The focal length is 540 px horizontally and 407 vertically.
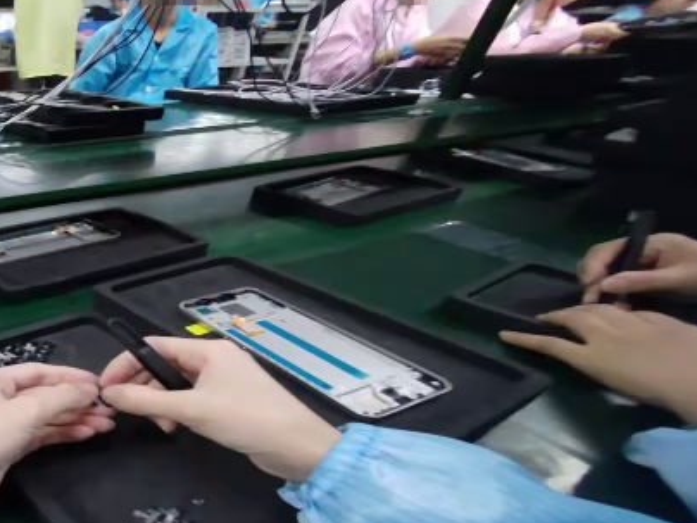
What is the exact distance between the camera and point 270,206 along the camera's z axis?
78.3 cm

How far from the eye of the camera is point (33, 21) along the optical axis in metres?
2.713

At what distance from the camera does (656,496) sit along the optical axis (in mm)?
423

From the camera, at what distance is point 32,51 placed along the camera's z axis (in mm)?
2642

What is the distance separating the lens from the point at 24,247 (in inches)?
19.80

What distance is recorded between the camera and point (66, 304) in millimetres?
435

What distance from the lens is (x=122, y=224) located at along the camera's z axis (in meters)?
0.611

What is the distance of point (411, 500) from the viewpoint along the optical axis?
229mm
